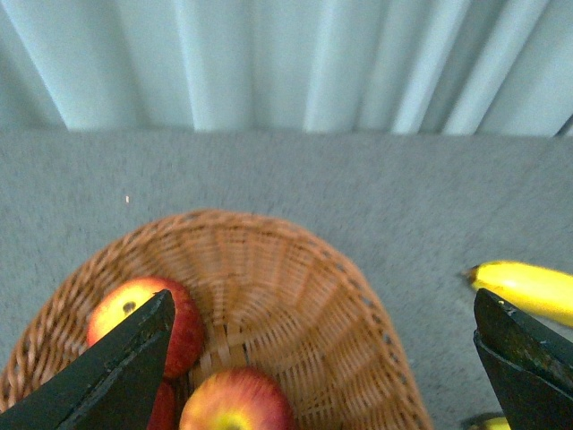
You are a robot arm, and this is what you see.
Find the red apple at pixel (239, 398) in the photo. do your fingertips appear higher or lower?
higher

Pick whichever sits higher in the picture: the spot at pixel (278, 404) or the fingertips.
the fingertips

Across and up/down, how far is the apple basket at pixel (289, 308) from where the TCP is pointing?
left by 6 mm, down by 136 mm

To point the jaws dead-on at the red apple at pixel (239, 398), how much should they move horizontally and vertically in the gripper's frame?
left by 34 mm, down by 107 mm

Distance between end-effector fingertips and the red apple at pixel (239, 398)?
119 mm

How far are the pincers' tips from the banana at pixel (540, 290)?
282 mm

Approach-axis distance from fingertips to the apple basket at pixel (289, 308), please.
136 mm

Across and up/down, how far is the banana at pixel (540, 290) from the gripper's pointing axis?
right by 203 mm, down by 129 mm

